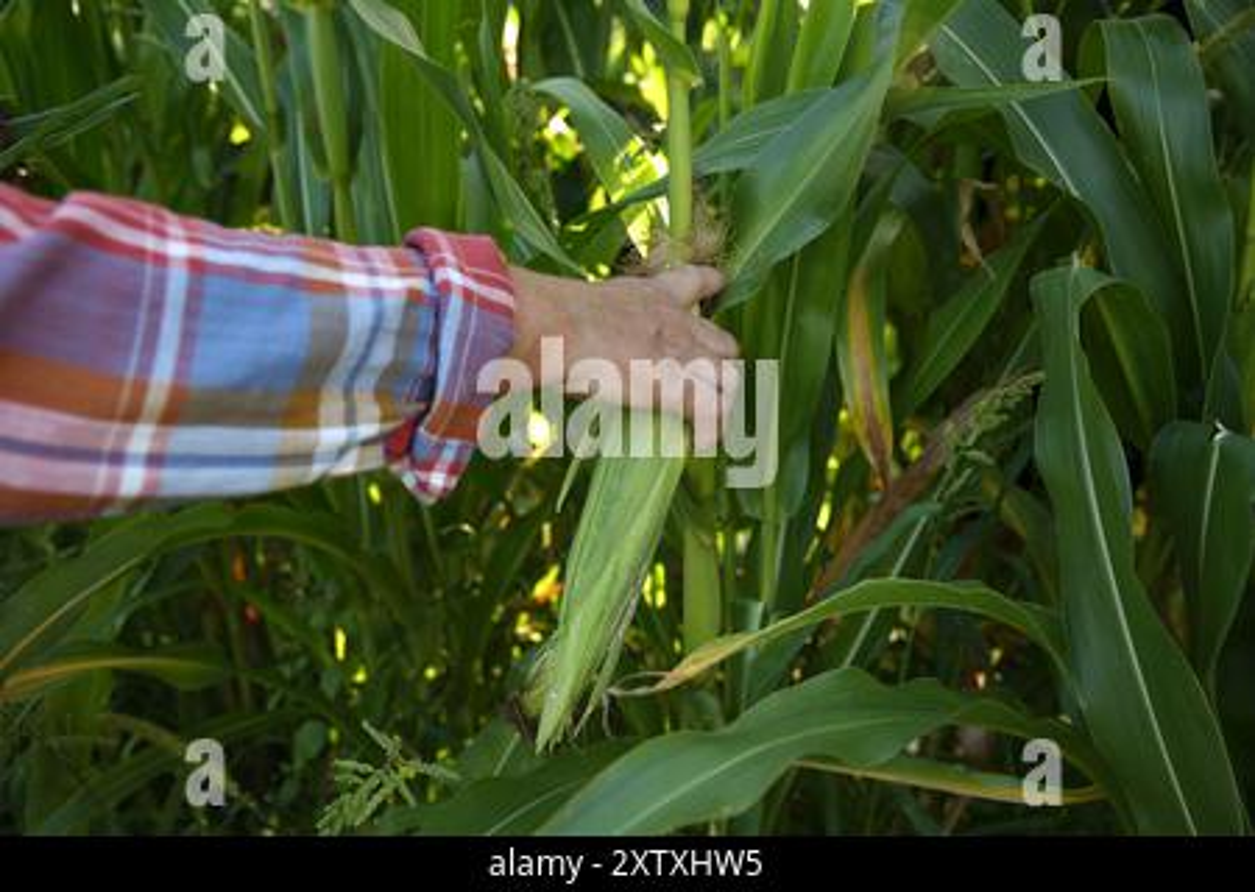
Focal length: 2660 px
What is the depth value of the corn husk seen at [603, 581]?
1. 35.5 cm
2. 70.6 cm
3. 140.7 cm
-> 3
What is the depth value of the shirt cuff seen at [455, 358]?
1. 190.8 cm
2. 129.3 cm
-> 2
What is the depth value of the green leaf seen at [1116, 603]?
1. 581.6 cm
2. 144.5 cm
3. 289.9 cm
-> 2
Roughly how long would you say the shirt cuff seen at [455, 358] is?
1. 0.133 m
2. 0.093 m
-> 1
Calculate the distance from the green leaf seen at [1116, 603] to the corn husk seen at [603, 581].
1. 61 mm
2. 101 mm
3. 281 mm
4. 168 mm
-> 3
